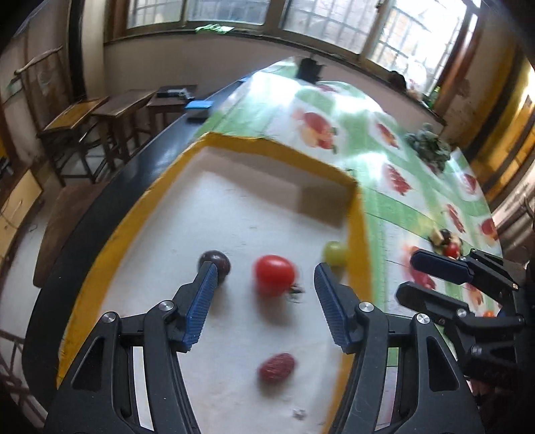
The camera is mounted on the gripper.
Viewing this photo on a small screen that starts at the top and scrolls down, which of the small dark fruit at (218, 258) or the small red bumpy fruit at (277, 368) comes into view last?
The small red bumpy fruit
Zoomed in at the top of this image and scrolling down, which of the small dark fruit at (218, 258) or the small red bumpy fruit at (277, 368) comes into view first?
The small dark fruit
